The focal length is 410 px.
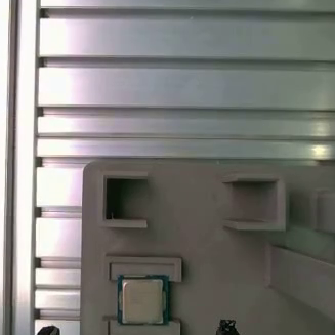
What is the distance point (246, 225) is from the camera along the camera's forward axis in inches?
11.09

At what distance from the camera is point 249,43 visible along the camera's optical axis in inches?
13.34

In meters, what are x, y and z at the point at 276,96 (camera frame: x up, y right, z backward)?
(0.056, 0.086, -0.338)

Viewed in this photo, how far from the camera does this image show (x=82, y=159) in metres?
0.319

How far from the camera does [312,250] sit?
328 mm

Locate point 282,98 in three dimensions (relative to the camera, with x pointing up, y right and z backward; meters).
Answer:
(0.055, 0.091, -0.339)

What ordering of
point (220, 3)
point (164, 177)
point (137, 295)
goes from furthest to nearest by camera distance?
point (220, 3) > point (164, 177) > point (137, 295)

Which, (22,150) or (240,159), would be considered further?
(240,159)

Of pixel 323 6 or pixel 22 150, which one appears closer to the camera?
pixel 22 150

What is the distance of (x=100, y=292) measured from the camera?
0.304 meters

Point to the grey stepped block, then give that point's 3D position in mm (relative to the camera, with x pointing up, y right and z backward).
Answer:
(217, 268), at (-78, 38, -317)

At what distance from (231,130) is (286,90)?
0.055m

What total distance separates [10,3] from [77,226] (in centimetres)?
18.8

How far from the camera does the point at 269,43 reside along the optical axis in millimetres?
341

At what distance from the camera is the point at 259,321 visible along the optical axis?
1.045 ft

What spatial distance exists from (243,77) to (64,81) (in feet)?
0.472

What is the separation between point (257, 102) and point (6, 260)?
23.6cm

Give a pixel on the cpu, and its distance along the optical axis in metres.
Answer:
(143, 299), 0.295 metres

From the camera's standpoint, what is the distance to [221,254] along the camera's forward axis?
31.8cm
